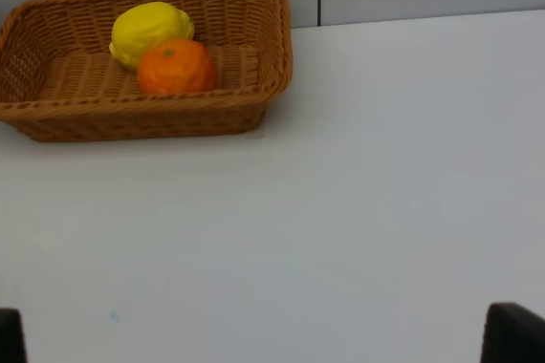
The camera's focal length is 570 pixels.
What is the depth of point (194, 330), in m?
0.423
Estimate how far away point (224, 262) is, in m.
0.461
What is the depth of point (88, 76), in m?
0.630
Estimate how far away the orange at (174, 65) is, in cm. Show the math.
True size ≈ 7.0 cm
Opposite edges: (138, 68), (212, 63)
Size in the image = √((212 − 138)² + (68 − 63)²) = 74 px
Depth = focal length × true size / size in the image = 570 × 7.0 / 74 = 53.9 cm
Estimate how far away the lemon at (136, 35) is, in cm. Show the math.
True size ≈ 8.4 cm
Opposite edges: (110, 49), (183, 12)
Size in the image = √((183 − 110)² + (49 − 12)²) = 82 px
Depth = focal length × true size / size in the image = 570 × 8.4 / 82 = 58.4 cm
